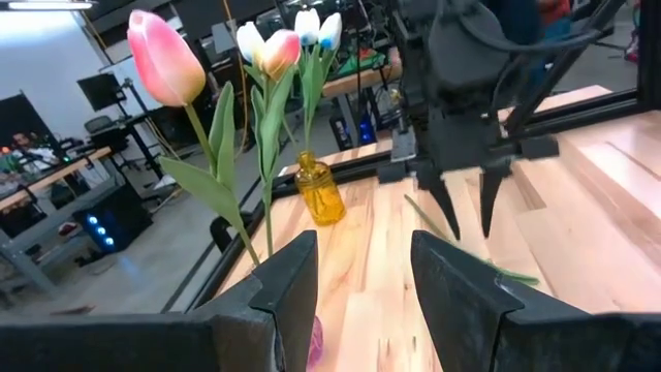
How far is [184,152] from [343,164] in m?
5.395

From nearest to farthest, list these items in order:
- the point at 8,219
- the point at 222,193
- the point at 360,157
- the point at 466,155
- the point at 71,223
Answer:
the point at 222,193
the point at 466,155
the point at 360,157
the point at 8,219
the point at 71,223

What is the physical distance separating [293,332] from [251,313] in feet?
0.059

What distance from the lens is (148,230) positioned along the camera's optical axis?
3.458 meters

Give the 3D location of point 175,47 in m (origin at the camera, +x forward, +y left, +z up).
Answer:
(0.180, 0.086, 0.077)

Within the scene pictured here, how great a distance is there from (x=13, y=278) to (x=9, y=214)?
0.591m

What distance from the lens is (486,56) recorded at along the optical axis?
0.281m

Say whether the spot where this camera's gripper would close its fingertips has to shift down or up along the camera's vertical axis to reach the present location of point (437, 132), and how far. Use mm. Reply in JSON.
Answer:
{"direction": "up", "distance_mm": 74}

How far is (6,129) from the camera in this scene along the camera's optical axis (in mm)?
3527

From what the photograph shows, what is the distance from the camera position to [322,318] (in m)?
0.406

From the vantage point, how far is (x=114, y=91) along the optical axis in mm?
3712

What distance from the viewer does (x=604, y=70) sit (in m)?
2.793

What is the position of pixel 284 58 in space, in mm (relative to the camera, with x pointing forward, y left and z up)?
(274, 41, 107)

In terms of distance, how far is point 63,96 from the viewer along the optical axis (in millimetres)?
4392

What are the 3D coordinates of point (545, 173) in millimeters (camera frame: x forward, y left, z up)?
(503, -321, 25)

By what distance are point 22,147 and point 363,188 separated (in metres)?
4.160

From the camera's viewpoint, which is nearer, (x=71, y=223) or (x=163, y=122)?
(x=71, y=223)

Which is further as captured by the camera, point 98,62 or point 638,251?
point 98,62

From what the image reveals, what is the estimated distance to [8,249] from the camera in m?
2.630

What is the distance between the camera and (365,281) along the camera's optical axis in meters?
0.437

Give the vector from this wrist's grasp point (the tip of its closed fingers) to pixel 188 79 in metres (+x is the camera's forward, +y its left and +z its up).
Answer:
(0.080, 0.093, 0.082)

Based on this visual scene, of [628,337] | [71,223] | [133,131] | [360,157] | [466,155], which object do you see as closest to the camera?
[628,337]

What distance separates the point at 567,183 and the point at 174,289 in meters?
2.407

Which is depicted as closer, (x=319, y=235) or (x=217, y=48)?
(x=319, y=235)

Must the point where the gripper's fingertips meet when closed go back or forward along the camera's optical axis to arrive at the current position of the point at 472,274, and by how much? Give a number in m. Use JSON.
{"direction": "back", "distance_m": 0.036}

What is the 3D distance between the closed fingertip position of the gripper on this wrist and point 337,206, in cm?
48.2

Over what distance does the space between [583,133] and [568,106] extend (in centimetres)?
9.2
